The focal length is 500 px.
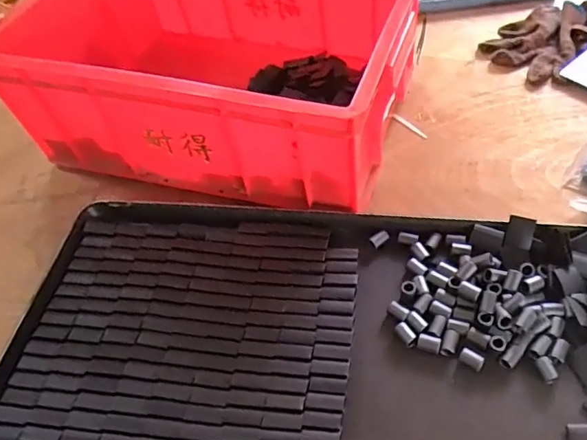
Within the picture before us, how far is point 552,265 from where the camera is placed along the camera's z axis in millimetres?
436

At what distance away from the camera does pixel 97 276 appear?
1.667ft

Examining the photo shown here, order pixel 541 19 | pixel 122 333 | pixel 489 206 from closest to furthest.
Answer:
pixel 122 333, pixel 489 206, pixel 541 19

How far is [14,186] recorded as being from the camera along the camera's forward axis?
623 mm

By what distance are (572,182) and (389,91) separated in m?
0.238

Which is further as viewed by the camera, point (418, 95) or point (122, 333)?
point (418, 95)

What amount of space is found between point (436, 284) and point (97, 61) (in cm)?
50.7

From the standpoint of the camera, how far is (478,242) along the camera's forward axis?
477mm

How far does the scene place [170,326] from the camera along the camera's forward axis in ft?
1.523

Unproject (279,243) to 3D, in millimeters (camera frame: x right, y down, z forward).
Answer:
(-12, 24, 506)

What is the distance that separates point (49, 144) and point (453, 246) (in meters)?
0.475

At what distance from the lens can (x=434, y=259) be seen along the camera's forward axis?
0.478 meters

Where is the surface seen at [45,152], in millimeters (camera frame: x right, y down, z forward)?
(-281, -75, 635)

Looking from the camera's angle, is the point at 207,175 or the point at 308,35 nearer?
the point at 207,175

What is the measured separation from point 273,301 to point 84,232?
219 mm

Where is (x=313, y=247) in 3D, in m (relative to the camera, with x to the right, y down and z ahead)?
(0.022, 0.029, 0.497)

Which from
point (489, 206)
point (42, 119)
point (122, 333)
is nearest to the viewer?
point (122, 333)

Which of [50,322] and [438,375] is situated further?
[50,322]

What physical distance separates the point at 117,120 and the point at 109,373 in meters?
0.265

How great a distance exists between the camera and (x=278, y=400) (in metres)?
0.402

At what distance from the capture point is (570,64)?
0.648 metres

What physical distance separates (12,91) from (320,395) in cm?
44.5

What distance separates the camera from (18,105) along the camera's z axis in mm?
594
